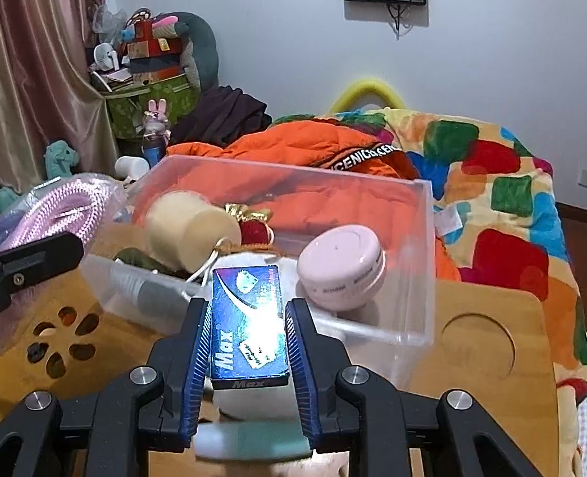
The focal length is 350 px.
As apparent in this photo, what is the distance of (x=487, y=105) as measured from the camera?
4.787ft

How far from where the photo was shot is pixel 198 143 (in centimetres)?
53.5

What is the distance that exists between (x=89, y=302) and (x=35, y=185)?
1815 millimetres

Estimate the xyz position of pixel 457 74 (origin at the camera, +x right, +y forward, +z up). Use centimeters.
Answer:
(83.2, 143.1, 77.8)

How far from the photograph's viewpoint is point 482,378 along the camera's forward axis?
216 millimetres

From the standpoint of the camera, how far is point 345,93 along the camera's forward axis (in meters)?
1.683

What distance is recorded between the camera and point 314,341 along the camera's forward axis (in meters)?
0.094

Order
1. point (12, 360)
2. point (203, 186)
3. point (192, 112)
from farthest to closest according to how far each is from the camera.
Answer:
point (192, 112)
point (203, 186)
point (12, 360)

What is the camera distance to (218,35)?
168.3 cm

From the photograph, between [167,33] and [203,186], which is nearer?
[203,186]

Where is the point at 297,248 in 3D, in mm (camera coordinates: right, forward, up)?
(4, 333, -10)

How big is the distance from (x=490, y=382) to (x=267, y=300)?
0.200 m

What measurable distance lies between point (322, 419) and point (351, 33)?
1791 millimetres

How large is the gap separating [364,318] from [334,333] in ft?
0.316

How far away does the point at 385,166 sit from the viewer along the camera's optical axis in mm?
458

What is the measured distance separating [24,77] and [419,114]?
1901 mm

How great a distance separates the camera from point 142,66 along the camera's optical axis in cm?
156.4

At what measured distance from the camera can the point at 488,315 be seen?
10.22 inches

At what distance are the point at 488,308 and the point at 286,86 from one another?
1751mm

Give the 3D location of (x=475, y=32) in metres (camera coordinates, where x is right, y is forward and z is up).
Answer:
(0.905, 1.270, 0.941)

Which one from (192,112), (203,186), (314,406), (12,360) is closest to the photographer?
(314,406)

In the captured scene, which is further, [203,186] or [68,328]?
[203,186]

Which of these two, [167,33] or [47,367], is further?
[167,33]
